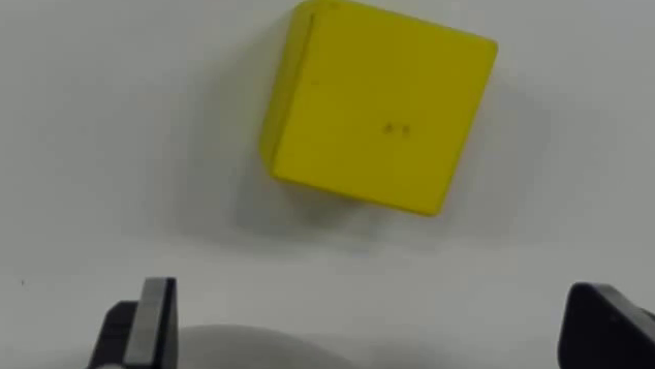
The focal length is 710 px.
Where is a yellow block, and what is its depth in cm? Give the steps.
Location: (381, 74)
Edges: (350, 196), (399, 14)
Apparent size = √((399 − 350)² + (196 − 14)²) = 188 px
True size ≈ 4.9 cm
Distance from the camera = focal length × true size ÷ apparent size = 710 × 4.9 ÷ 188 = 18.5 cm
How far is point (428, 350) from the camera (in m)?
0.260
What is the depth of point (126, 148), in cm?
23.8
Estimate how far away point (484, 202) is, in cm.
24.6
